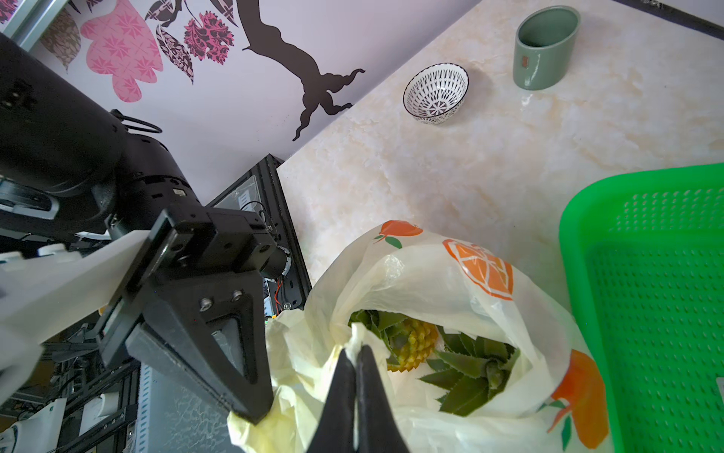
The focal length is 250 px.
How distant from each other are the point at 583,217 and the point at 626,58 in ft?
1.022

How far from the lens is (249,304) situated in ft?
0.542

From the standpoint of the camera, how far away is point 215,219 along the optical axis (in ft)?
0.483

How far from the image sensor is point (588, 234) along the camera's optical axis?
1.008ft

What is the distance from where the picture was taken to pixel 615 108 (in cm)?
37.5

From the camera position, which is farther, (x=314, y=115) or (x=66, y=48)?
(x=314, y=115)

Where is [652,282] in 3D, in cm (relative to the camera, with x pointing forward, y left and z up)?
(29.1, -34.4, -7.0)

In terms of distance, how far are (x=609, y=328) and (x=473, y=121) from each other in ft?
1.125

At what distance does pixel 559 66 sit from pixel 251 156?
0.684 meters

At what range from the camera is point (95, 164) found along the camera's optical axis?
0.502 feet

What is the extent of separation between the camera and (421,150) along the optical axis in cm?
49.7

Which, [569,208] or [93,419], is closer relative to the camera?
[569,208]

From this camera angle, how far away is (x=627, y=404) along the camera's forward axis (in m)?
0.267

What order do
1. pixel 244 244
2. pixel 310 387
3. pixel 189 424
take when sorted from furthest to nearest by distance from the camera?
pixel 189 424 > pixel 244 244 > pixel 310 387

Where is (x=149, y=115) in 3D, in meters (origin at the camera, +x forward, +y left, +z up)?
(0.542, 0.437, 0.203)

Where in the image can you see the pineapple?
(415, 341)

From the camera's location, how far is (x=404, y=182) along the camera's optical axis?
0.489m

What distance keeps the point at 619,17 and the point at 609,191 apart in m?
0.360
